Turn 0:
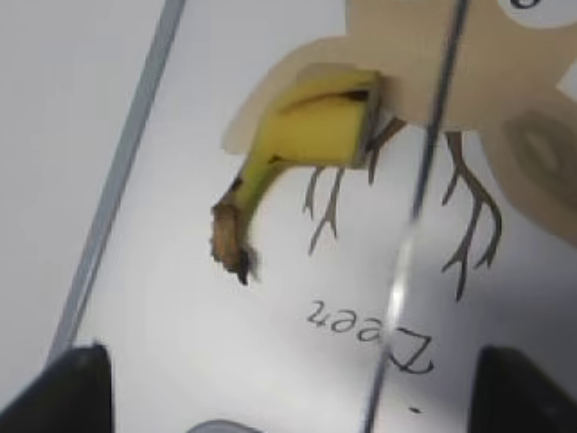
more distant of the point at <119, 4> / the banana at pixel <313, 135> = point at <119, 4>
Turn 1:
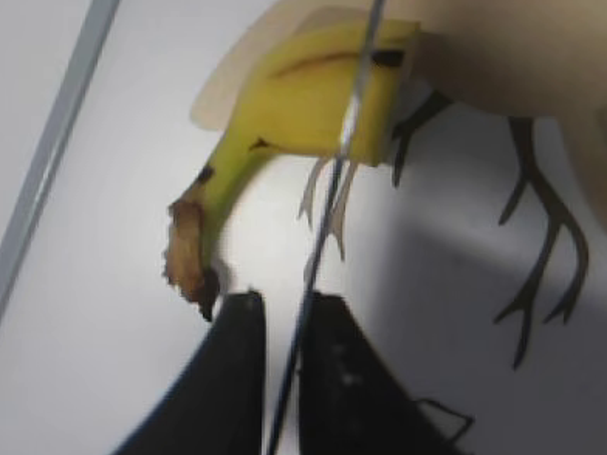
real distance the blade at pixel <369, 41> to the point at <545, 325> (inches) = 3
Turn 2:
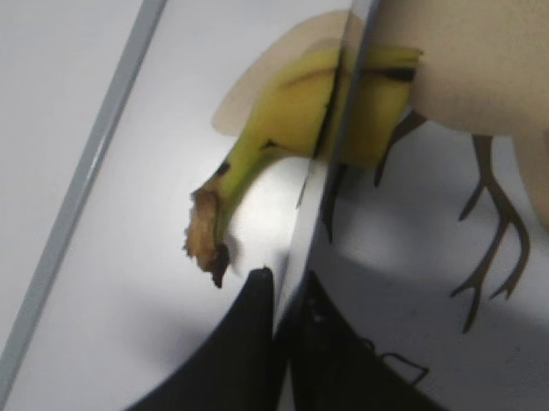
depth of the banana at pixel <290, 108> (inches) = 5
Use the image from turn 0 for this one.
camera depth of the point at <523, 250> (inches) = 12
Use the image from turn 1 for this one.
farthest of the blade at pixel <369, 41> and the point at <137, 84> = point at <137, 84>
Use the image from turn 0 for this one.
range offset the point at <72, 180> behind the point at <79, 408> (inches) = 10
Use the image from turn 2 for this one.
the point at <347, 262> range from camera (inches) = 5
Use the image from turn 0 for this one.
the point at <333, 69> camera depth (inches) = 13
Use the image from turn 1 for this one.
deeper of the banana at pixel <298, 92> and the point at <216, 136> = point at <216, 136>
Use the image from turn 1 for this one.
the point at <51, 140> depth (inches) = 9
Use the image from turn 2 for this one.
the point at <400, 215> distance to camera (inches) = 5
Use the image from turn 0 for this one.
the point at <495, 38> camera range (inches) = 12
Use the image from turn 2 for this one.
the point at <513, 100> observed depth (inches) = 5
